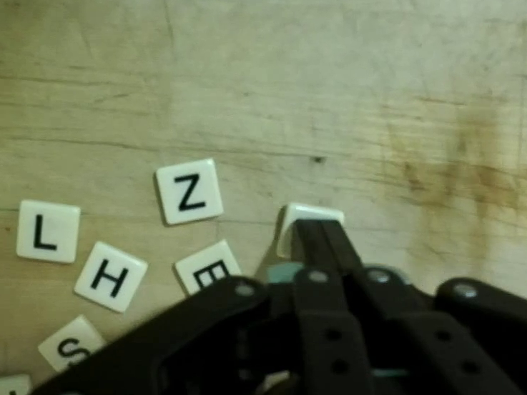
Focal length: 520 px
For a two-finger grasp, how wide is the tile @ (116, 270), in cm? Format: JSON
Answer:
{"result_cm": 1.9}
